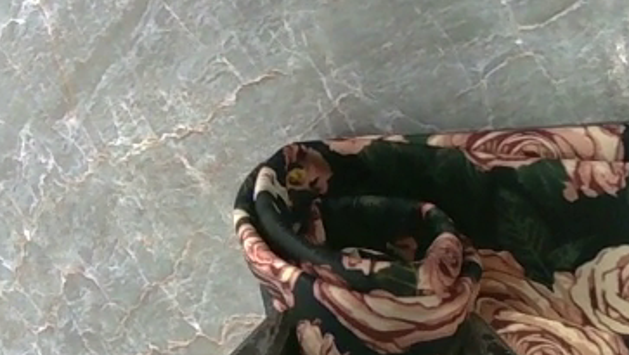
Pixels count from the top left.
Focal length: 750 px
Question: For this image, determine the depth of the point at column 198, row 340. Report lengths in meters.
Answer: about 0.223 meters

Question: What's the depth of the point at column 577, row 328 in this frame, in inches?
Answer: about 5.3 inches

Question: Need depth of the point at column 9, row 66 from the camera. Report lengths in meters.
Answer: about 0.243 meters

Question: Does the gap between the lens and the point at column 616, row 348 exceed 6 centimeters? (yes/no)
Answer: yes

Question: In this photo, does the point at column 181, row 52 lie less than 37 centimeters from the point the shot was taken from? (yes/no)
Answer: yes

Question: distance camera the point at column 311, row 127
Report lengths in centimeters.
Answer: about 17.4 centimeters

